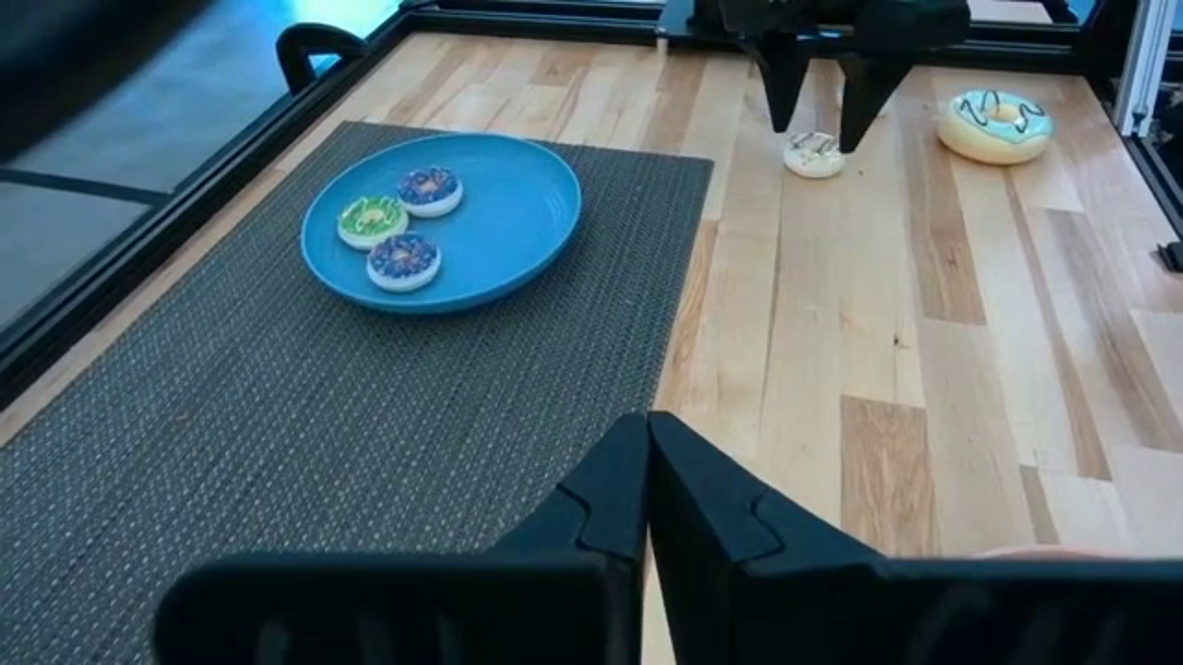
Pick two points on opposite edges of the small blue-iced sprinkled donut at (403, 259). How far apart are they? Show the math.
Real span ≈ 5.0 cm
Opposite edges: (366, 262), (440, 262)
Span in pixels = 440 - 366 = 74 px
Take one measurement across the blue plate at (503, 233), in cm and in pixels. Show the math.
Real span ≈ 19.5 cm
Opposite edges: (304, 251), (580, 196)
Span in pixels = √((580 - 304)² + (251 - 196)²) = 281 px
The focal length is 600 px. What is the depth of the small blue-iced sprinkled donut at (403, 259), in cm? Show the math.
Depth = focal length × real span / span in pixels = 600 × 5.0 / 74 = 40.5 cm
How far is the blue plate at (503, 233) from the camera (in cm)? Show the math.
Depth = focal length × real span / span in pixels = 600 × 19.5 / 281 = 41.6 cm
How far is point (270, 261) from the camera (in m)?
0.44
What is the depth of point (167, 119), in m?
2.29
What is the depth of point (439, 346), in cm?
37.7
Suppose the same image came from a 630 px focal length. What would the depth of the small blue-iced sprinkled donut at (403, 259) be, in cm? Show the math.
Depth = focal length × real span / span in pixels = 630 × 5.0 / 74 = 42.6 cm
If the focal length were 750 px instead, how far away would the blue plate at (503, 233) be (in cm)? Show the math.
Depth = focal length × real span / span in pixels = 750 × 19.5 / 281 = 52.0 cm
